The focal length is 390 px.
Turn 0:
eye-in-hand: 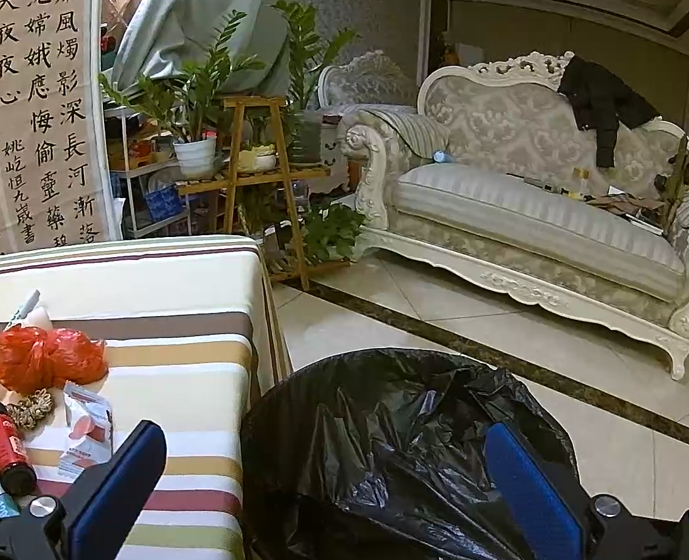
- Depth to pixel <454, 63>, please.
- Roughly 4.36 metres
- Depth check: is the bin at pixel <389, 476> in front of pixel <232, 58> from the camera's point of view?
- Yes
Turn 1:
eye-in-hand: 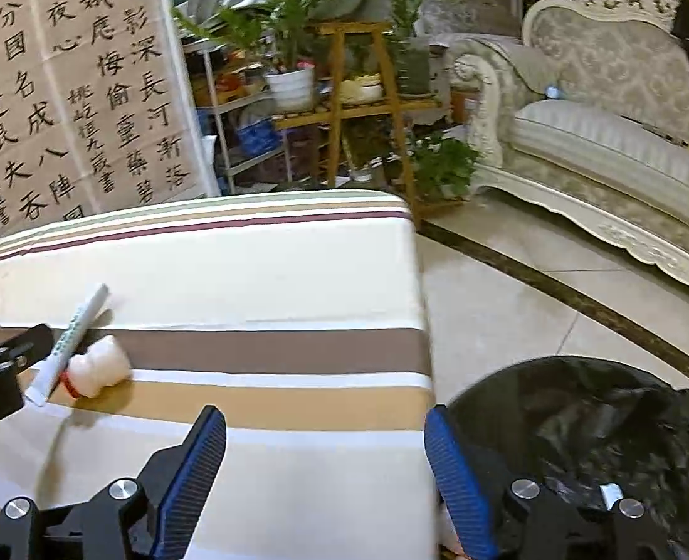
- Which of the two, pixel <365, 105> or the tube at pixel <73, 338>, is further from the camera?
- Pixel <365, 105>
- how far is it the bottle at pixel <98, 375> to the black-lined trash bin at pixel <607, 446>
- Roughly 0.37 metres
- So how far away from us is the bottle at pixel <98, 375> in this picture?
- Roughly 0.18 metres
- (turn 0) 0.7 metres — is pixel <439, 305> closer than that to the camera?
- No
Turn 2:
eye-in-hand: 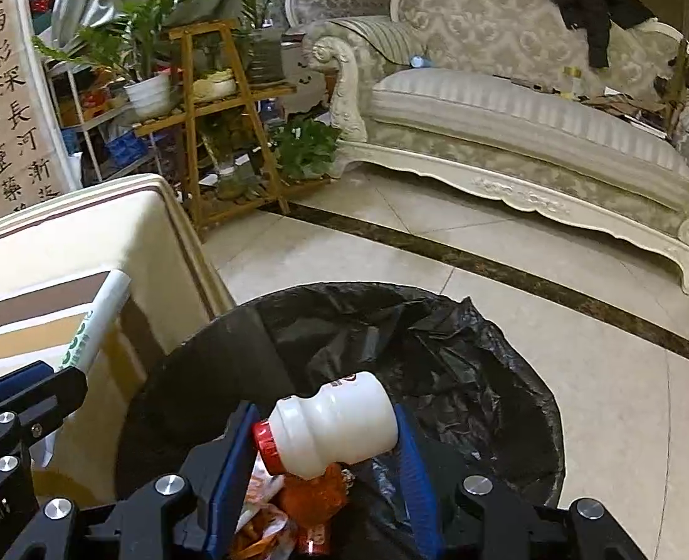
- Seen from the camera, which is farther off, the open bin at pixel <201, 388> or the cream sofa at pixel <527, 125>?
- The cream sofa
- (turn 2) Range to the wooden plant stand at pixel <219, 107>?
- Roughly 1.13 metres
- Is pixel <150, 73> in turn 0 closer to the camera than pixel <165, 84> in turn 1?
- No
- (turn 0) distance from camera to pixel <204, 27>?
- Roughly 1.28 metres
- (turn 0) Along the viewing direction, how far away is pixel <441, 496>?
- Roughly 0.27 metres
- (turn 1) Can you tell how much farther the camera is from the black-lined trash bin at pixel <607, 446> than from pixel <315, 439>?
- Roughly 0.08 metres
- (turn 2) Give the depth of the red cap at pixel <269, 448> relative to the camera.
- Roughly 0.10 metres
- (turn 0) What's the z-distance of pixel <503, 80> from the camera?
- Roughly 1.85 metres
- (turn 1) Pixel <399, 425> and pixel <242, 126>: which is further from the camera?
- Pixel <242, 126>
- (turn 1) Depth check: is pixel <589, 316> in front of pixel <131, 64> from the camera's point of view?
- No
